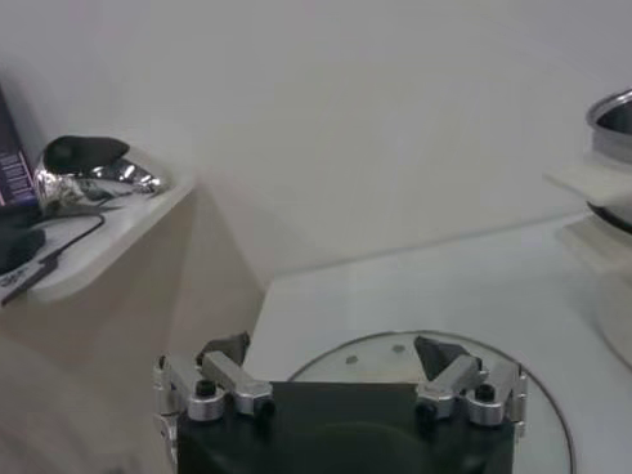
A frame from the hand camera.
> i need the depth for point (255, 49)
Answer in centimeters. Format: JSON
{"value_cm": 60.2}
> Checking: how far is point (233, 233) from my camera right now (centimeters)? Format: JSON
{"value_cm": 71.4}
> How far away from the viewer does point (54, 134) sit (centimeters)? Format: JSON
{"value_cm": 66.6}
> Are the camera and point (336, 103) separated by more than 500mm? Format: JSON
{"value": true}
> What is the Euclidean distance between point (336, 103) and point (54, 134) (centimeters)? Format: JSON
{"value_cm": 44.7}
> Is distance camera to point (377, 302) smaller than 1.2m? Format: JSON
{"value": true}
